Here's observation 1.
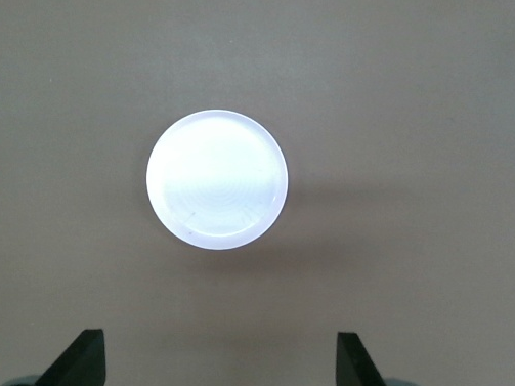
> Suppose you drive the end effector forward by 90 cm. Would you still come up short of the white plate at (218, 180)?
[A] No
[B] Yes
[A] No
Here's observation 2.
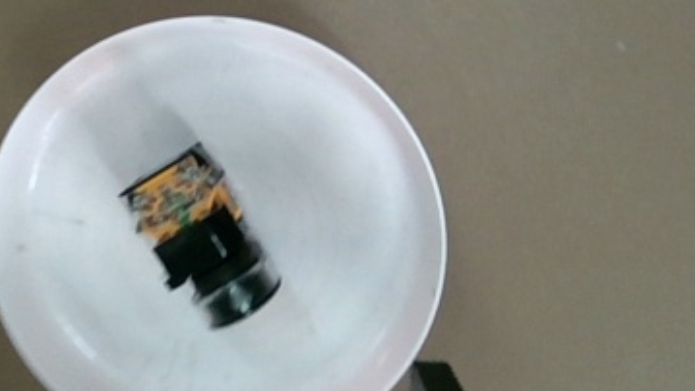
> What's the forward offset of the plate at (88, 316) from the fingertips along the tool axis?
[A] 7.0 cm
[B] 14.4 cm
[B] 14.4 cm
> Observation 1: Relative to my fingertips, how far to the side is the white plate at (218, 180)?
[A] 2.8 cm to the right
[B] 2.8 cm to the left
[B] 2.8 cm to the left
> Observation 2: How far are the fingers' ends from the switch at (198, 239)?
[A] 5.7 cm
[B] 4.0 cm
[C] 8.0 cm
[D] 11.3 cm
[D] 11.3 cm
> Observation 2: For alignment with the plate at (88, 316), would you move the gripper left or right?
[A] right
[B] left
[B] left
